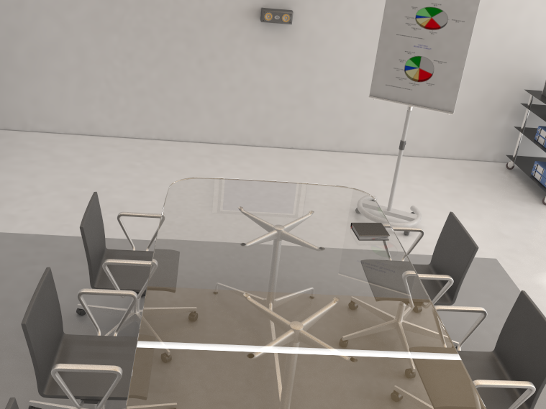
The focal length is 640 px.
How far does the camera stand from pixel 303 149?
22.3 ft

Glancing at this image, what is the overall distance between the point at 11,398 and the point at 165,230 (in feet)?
4.73

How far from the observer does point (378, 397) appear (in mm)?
2482

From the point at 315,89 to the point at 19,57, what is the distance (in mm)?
2944

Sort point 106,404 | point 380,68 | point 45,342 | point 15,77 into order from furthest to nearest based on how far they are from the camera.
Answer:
point 15,77, point 380,68, point 106,404, point 45,342

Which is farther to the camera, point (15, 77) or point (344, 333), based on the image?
point (15, 77)

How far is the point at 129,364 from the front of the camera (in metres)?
2.92

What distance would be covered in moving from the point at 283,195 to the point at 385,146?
3117mm

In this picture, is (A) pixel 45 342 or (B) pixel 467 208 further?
(B) pixel 467 208

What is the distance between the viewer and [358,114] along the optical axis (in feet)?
21.9

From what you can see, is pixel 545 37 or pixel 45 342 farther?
pixel 545 37

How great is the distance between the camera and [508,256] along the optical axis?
5.13 meters

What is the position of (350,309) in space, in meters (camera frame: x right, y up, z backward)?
(0.36, -0.49, -2.99)

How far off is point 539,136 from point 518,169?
0.66 meters

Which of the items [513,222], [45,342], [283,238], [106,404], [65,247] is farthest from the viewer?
[513,222]

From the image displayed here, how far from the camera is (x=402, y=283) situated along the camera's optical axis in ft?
10.6

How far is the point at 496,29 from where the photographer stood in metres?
6.38

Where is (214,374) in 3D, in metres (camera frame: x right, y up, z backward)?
(-0.23, -0.66, -2.49)

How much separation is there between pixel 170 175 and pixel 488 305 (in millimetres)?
2962

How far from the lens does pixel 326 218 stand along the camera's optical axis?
12.5 feet

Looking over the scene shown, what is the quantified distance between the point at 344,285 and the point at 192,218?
0.98m

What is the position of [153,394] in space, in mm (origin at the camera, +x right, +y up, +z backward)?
(-443, -706, -2361)

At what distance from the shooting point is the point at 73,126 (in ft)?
21.3
